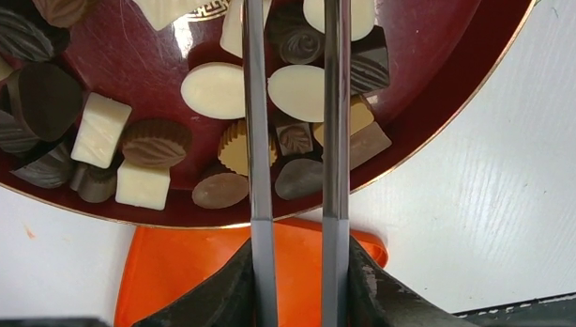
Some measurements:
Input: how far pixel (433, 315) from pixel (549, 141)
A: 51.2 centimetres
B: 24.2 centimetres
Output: B: 24.2 centimetres
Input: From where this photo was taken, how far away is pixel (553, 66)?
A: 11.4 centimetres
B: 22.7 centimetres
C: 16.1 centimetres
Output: B: 22.7 centimetres
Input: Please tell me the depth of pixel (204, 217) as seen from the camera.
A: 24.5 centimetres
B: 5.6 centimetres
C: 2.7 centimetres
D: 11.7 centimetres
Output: A: 24.5 centimetres
